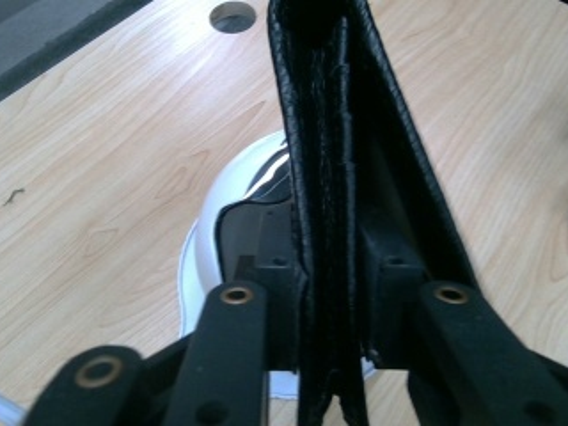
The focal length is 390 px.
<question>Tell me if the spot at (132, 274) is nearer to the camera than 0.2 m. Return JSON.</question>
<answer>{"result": false}</answer>
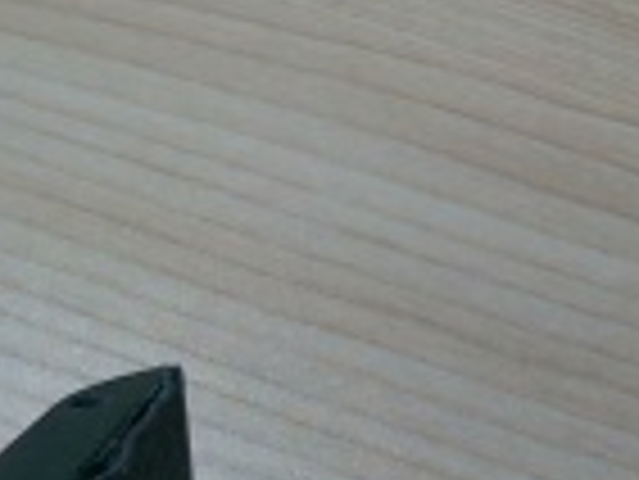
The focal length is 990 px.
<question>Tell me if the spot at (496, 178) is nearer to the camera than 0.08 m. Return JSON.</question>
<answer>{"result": false}</answer>
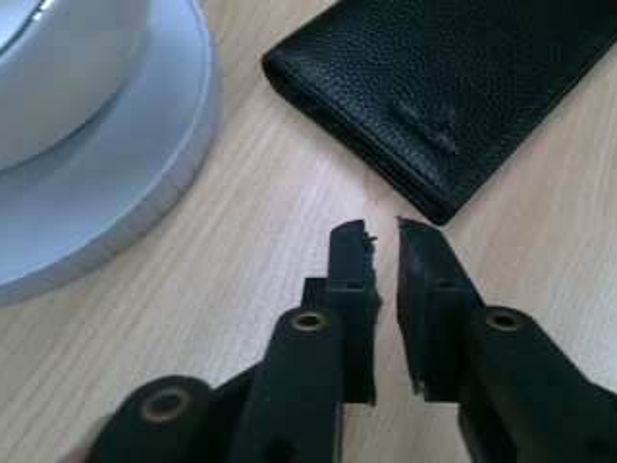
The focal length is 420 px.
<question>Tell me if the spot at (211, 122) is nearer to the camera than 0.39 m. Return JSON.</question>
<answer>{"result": true}</answer>
